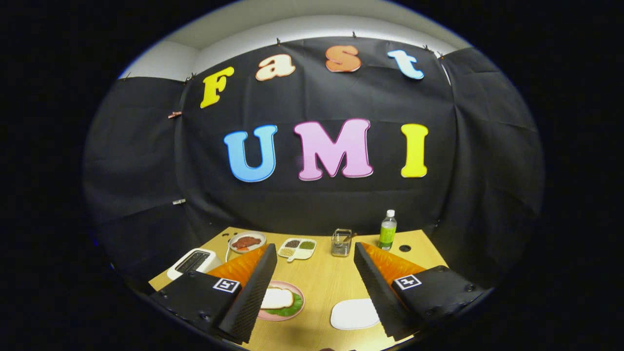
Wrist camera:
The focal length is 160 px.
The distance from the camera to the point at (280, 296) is 13.9 inches.
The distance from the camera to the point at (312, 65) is 26.7 inches.
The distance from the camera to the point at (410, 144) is 27.6 inches.
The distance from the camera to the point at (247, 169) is 33.2 inches.
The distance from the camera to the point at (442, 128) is 25.6 inches.
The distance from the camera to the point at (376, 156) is 29.1 inches.
